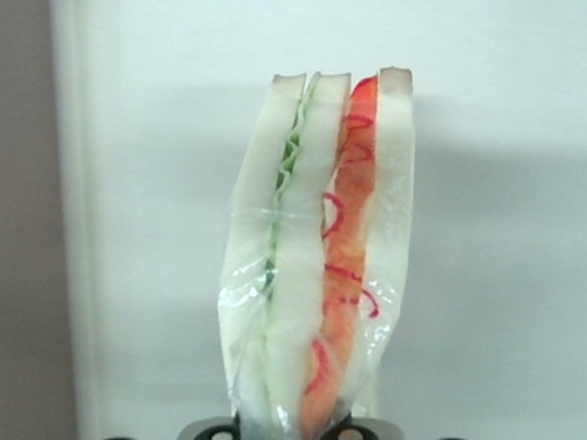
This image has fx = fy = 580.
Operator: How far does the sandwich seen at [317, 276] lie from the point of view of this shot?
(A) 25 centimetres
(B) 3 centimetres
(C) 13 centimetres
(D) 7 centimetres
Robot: (C) 13 centimetres
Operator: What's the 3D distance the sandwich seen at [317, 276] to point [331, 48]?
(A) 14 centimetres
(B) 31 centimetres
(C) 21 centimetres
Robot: (A) 14 centimetres
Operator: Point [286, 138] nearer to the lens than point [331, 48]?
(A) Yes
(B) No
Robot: (A) Yes
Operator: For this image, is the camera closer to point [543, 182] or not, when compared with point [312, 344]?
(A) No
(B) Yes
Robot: (A) No
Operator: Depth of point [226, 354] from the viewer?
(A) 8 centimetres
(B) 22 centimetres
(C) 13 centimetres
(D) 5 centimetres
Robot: (C) 13 centimetres
